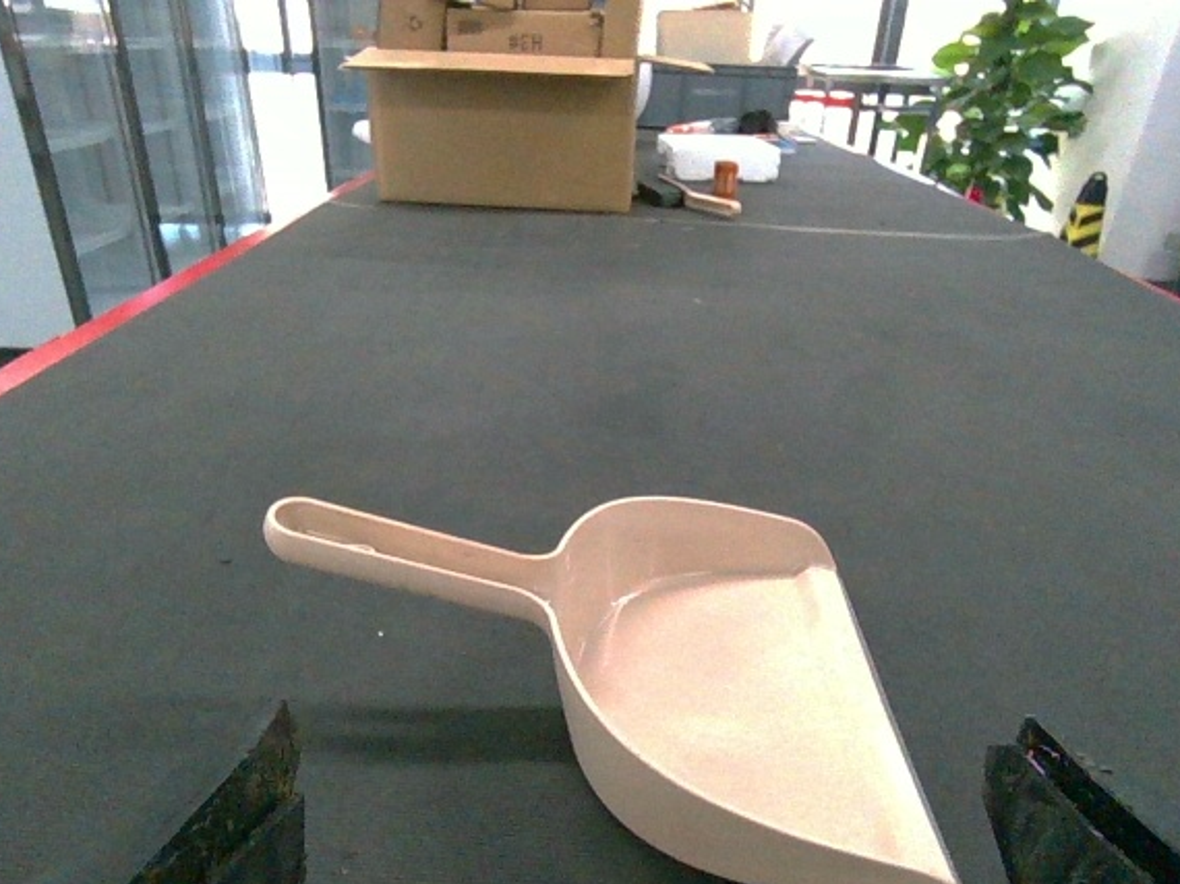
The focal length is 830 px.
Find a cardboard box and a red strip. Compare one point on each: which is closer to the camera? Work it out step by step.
Cardboard box: at (516, 32), depth ≈ 135.4 cm
Red strip: at (56, 350), depth ≈ 77.1 cm
Compare the depths: 77.1 < 135.4
Closer to the camera: red strip
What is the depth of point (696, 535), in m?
0.475
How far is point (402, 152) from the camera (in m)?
1.430
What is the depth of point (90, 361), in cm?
79.5
